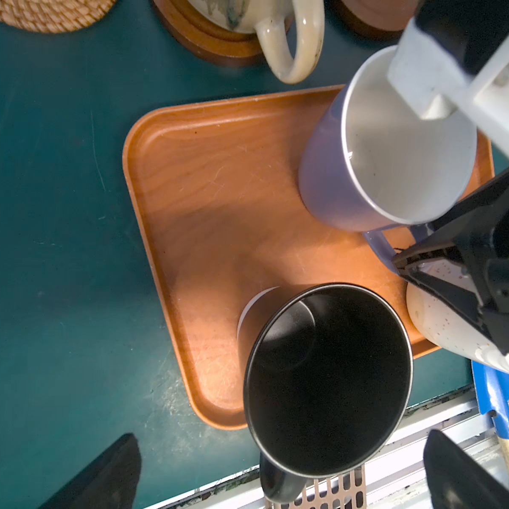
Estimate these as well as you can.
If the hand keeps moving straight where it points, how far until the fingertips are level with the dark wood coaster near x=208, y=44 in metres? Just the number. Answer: 0.17
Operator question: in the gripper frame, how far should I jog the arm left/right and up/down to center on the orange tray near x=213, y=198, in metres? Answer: left by 0.05, then up by 0.03
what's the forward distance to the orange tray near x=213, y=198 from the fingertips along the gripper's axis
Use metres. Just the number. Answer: 0.15
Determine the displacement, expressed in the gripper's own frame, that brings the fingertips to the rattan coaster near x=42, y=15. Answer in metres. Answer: left by 0.15, then up by 0.14, then forward by 0.16
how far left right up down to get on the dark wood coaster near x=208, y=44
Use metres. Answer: left by 0.05, then up by 0.13
